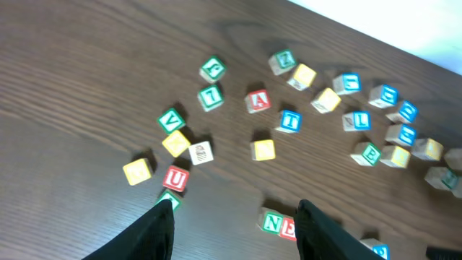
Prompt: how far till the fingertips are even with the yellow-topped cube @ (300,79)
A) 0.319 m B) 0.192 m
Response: A

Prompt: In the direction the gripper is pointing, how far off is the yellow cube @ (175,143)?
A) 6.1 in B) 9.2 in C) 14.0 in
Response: B

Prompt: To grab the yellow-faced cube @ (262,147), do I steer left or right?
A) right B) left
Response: A

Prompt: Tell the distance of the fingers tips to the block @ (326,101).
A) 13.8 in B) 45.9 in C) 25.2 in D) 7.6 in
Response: A

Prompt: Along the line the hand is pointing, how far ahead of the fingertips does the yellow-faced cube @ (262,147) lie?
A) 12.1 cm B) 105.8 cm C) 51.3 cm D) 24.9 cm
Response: D

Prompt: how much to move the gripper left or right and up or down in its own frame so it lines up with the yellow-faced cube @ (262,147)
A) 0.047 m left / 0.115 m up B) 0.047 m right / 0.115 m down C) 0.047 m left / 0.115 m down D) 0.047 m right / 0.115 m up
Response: B

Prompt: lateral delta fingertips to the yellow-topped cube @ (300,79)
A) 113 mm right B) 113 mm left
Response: A

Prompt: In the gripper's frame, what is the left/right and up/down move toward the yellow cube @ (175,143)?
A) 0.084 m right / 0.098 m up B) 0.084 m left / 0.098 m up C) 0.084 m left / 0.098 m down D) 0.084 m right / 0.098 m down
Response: C

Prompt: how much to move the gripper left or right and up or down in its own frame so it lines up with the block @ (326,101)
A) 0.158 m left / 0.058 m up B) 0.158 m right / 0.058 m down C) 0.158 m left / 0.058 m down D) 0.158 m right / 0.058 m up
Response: B

